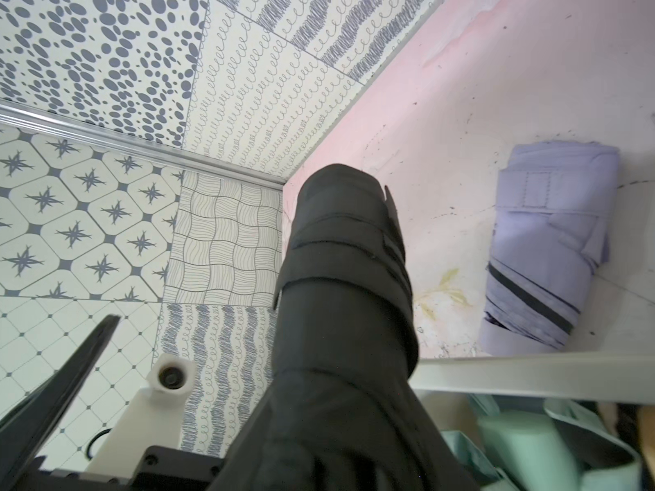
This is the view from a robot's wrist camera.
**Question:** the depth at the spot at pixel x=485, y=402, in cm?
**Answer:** approx. 15.7 centimetres

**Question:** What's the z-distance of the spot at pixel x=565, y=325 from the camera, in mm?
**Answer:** approx. 186 millimetres

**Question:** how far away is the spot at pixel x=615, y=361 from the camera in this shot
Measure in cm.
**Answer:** approx. 8.2 centimetres

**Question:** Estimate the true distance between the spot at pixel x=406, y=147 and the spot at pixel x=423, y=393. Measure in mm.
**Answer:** approx. 305 millimetres

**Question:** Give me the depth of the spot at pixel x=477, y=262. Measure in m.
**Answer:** approx. 0.269 metres

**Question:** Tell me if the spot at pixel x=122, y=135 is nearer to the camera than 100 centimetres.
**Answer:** yes

